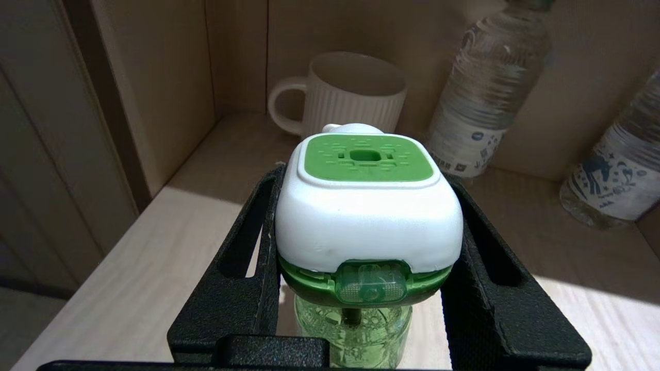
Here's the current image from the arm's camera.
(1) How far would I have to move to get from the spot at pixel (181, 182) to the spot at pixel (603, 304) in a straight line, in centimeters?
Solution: About 38.4cm apart.
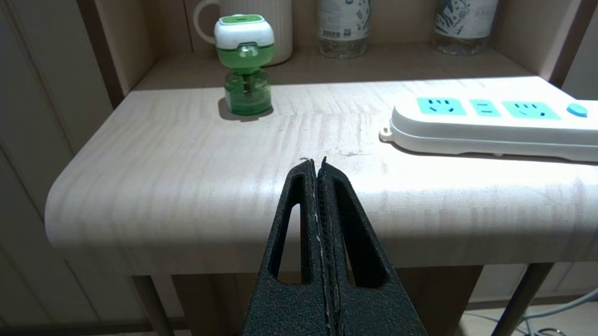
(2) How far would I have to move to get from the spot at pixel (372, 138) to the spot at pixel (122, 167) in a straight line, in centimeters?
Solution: About 21.3cm apart.
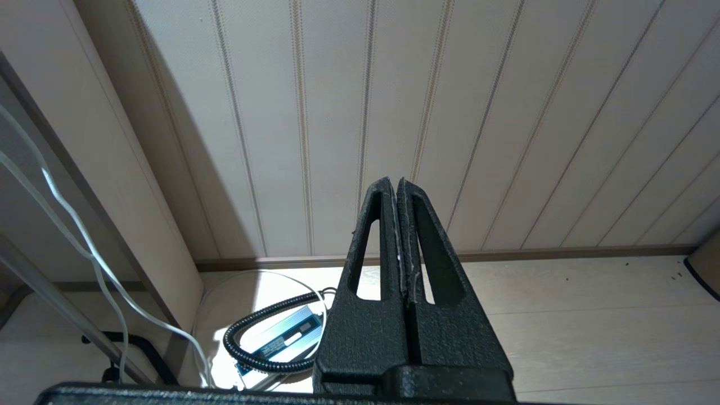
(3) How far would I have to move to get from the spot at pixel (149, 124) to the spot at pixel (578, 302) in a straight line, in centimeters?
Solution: About 96.9cm apart.
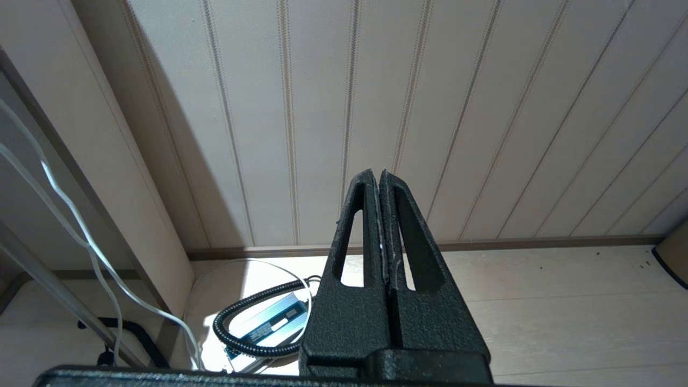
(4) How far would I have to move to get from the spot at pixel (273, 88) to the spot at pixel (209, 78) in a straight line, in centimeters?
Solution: About 11.2cm apart.
